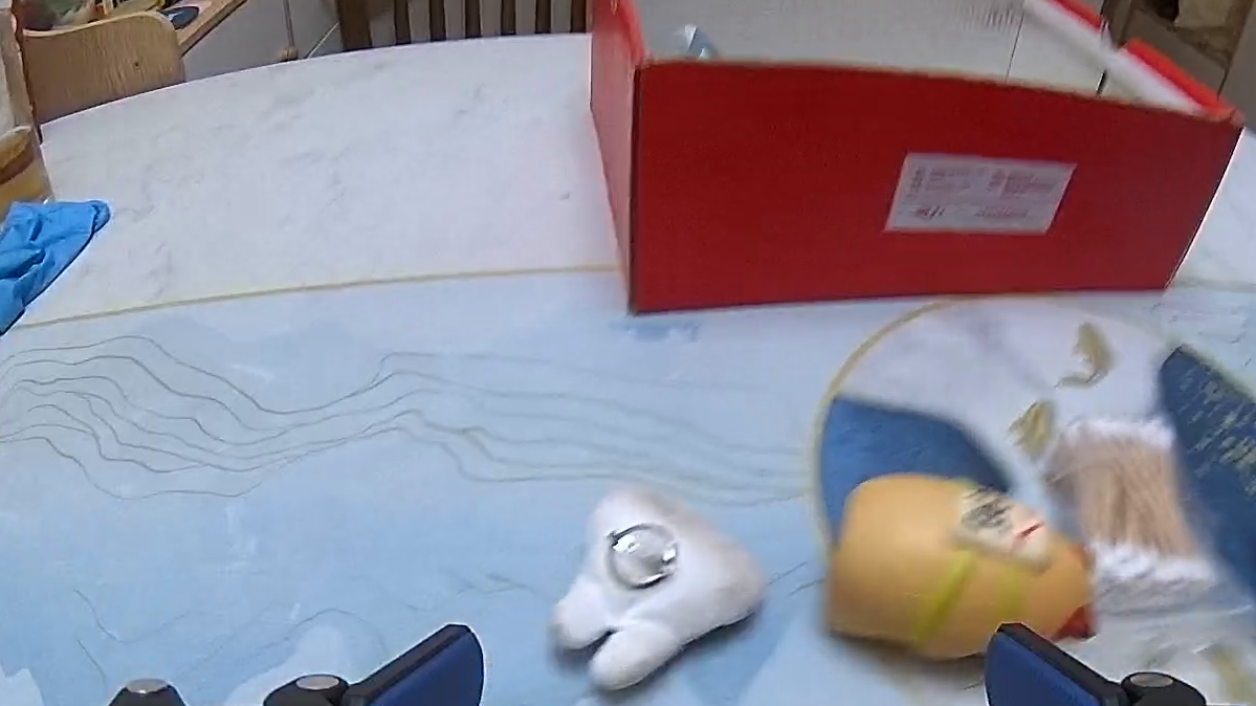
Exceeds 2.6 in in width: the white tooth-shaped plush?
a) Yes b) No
b)
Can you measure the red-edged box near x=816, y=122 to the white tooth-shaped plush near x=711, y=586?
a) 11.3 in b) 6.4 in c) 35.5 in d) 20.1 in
b)
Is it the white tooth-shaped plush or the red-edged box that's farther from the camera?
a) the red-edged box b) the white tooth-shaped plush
a)
